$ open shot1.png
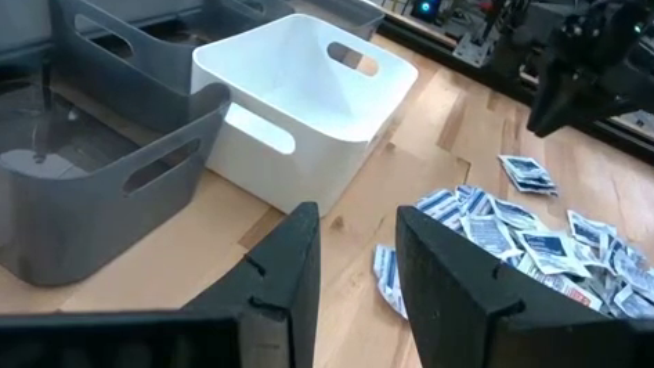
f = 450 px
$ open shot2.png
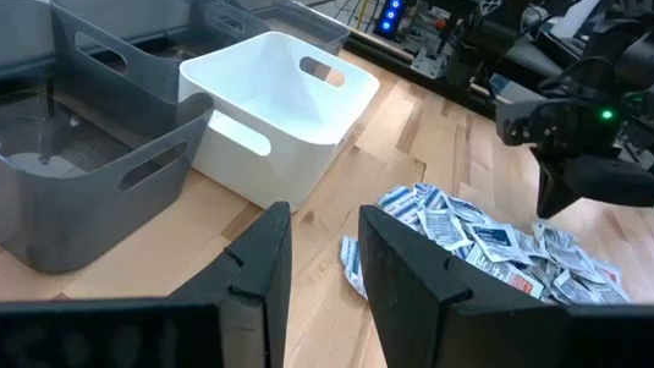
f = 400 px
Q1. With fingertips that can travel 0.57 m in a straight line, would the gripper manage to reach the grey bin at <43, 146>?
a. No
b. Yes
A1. b

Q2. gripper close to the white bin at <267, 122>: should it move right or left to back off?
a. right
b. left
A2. a

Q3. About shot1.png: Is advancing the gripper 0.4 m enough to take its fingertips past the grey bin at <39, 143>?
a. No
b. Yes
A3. b

